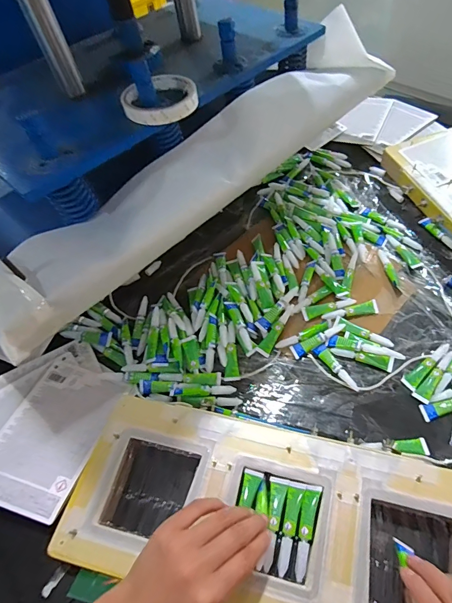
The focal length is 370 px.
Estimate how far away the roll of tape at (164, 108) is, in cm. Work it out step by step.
Opposite edges: (122, 107), (198, 92)
Real size: about 9.4 cm
Size in pixels = sqrt((198 - 122)^2 + (107 - 92)^2) = 77 px
Distance = focal length * real size / size in pixels = 370 * 9.4 / 77 = 45.2 cm
